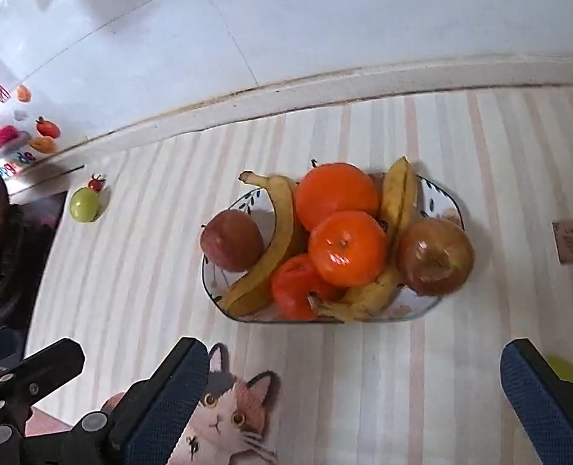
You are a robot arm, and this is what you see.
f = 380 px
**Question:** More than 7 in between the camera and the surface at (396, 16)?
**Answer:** yep

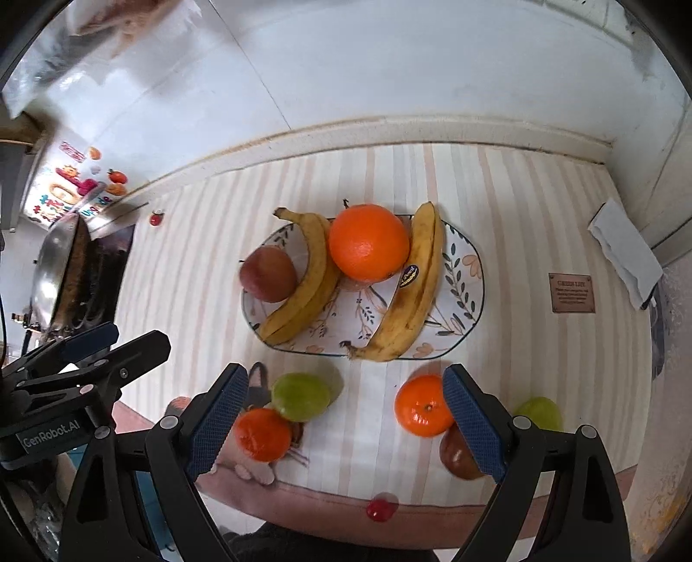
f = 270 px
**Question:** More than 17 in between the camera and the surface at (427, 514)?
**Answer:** nope

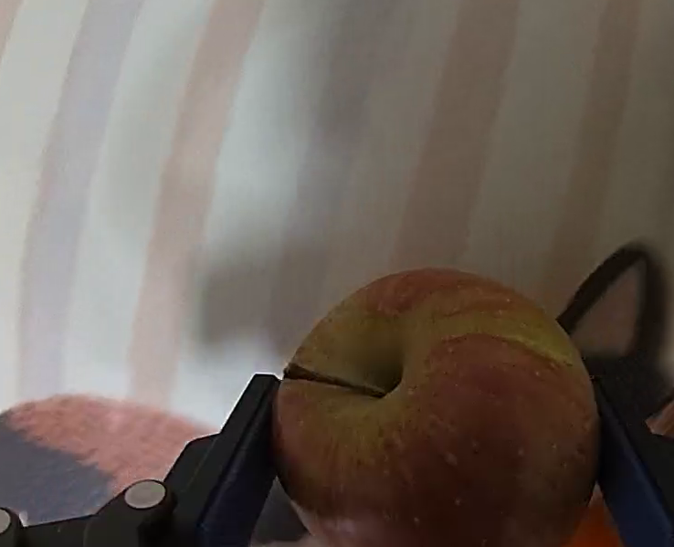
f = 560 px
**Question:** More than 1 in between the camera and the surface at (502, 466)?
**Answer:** yep

